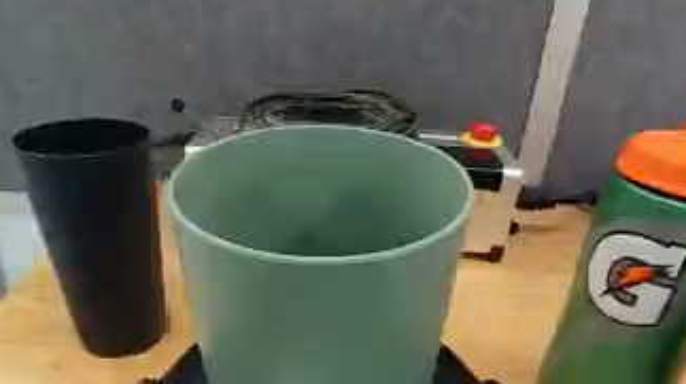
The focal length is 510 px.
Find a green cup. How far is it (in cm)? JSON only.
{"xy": [319, 232], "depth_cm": 17.7}
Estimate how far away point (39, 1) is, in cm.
64.0
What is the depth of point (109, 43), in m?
0.662
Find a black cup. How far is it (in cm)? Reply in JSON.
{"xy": [88, 168], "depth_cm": 31.1}
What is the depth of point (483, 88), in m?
0.667
